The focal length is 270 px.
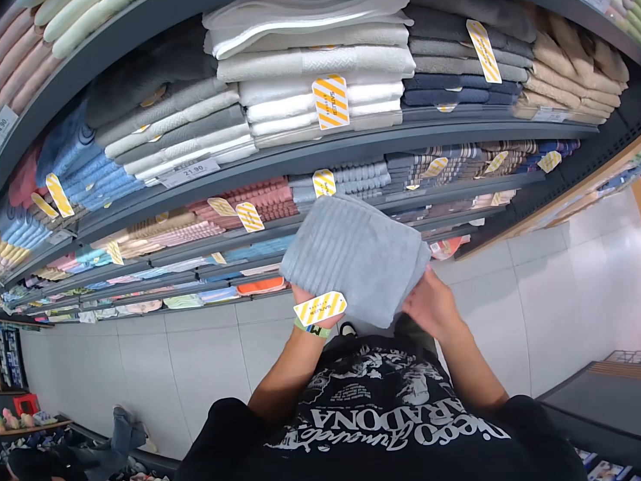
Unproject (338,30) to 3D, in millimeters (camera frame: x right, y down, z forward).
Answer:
(14, -206, 201)

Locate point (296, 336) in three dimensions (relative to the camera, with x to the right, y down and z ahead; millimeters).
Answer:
(-42, 163, 429)

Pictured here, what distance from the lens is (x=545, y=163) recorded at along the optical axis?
1.531ft

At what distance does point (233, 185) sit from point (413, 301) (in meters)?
0.38

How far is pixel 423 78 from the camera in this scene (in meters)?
0.27

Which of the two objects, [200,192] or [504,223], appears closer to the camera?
[200,192]

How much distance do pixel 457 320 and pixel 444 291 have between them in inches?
2.11

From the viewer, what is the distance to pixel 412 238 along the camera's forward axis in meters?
0.40

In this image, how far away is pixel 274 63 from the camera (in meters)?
0.22

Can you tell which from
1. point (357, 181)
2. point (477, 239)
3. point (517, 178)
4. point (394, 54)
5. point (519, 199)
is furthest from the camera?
point (477, 239)

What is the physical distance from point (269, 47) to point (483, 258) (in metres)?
1.56

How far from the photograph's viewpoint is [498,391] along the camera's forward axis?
1.016 feet

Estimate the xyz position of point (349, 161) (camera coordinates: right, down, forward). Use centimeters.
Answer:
(5.2, -14.5, 47.0)

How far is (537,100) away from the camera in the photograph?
27.5cm

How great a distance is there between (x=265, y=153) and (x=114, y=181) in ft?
0.88

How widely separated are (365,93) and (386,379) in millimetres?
397

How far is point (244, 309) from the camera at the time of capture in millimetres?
1451

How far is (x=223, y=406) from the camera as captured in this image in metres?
0.34

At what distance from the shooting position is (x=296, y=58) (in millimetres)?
220

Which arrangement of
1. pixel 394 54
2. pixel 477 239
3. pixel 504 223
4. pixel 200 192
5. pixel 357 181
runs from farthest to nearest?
pixel 477 239, pixel 504 223, pixel 357 181, pixel 200 192, pixel 394 54

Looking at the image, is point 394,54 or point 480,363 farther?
point 480,363

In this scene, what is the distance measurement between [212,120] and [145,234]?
14.26 inches
